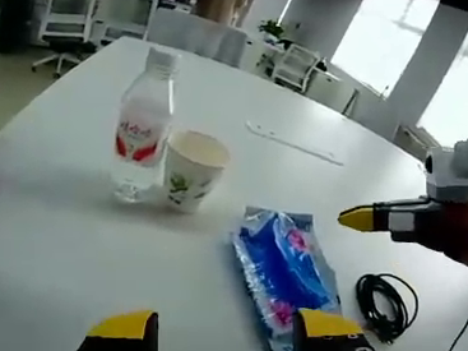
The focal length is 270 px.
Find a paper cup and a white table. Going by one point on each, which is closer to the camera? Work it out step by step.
Paper cup: pixel (193, 171), depth ≈ 28.0 cm
White table: pixel (40, 262), depth ≈ 20.3 cm
Compare the depths: 20.3 < 28.0
Closer to the camera: white table
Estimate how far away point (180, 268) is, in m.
0.267
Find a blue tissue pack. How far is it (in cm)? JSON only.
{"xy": [285, 268], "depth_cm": 27.2}
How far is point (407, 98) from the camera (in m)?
2.605
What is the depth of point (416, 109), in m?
2.476
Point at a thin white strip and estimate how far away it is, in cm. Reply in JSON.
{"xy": [295, 142], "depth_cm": 65.1}
